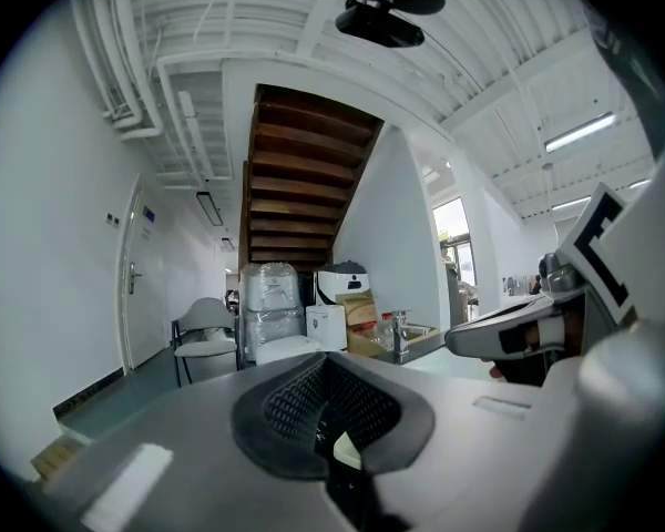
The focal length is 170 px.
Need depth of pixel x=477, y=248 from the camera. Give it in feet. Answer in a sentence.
The camera depth at pixel x=477, y=248 is 5.1 ft.
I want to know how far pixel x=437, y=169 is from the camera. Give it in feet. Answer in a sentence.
The camera is separated from pixel x=437, y=169 by 8.1 ft.
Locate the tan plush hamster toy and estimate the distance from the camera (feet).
I can't see the tan plush hamster toy here.
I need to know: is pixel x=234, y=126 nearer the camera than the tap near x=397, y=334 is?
No.
